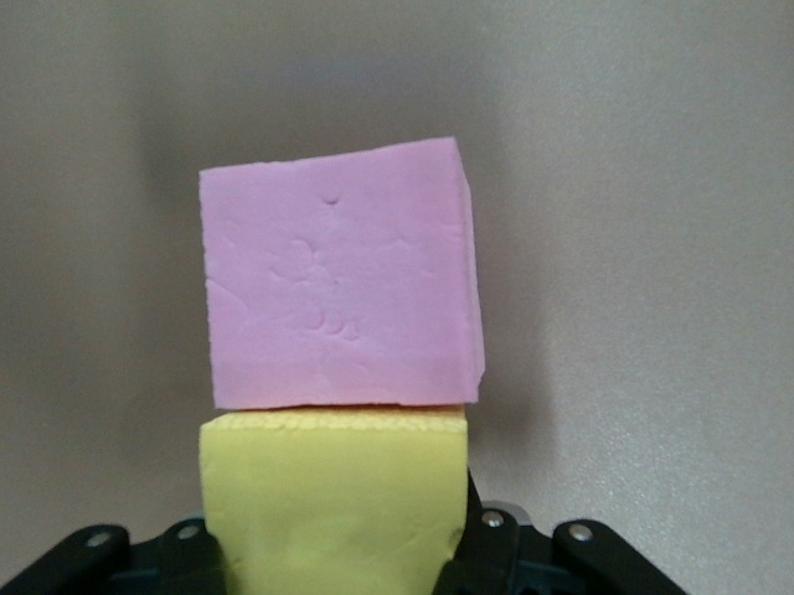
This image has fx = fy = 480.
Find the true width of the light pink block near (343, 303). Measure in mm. 63 millimeters
